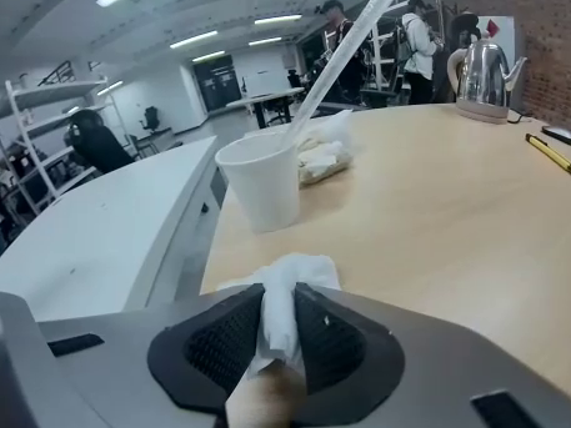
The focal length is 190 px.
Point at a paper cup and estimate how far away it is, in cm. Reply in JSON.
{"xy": [260, 172], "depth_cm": 13.4}
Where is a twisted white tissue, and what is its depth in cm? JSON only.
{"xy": [276, 341], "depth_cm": 9.0}
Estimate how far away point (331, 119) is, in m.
0.24
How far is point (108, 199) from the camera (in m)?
0.33
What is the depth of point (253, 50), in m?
4.62
